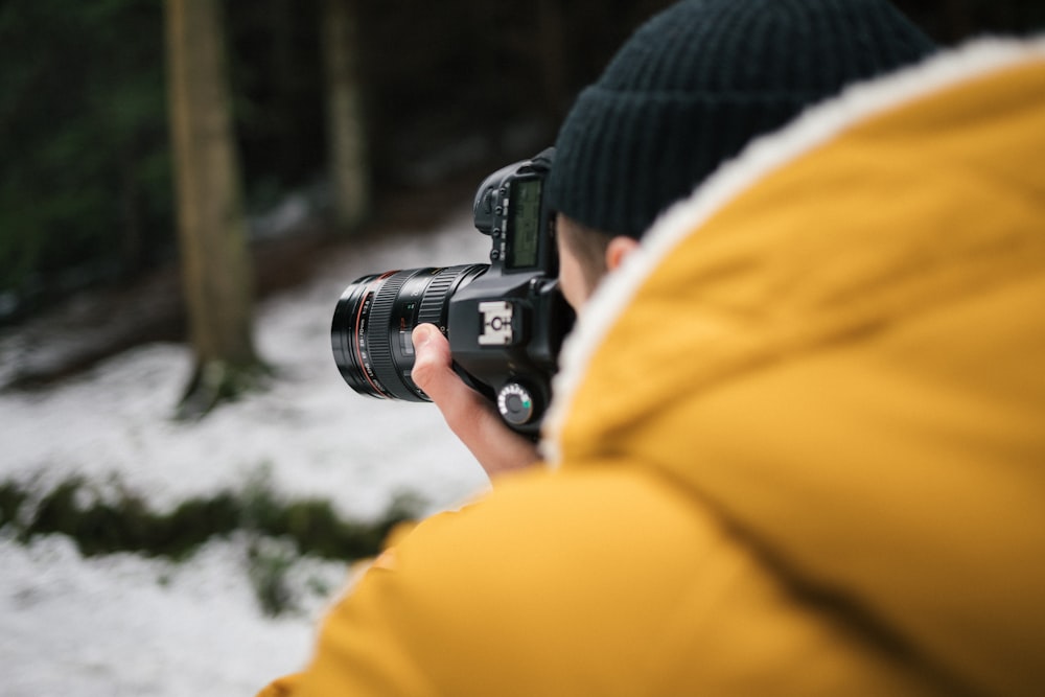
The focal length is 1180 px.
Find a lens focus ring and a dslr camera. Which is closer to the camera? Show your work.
Lens focus ring: at (384, 332), depth: about 72.9 cm
Dslr camera: at (470, 307), depth: about 60.4 cm
Depths: 60.4 < 72.9
Closer to the camera: dslr camera
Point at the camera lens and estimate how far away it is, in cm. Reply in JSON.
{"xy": [391, 326], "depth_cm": 72.2}
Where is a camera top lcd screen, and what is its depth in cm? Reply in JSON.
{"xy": [525, 223], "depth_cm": 61.6}
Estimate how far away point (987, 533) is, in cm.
33.9
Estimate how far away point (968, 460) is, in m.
0.341
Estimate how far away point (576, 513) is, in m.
0.367
